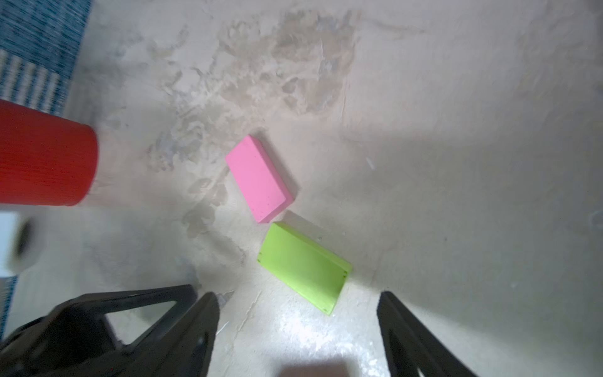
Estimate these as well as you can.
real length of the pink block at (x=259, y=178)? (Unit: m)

0.062

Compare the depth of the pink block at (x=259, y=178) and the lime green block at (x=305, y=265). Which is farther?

pink block

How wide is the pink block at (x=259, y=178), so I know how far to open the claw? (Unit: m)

0.031

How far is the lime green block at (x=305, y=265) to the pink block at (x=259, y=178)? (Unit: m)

0.067

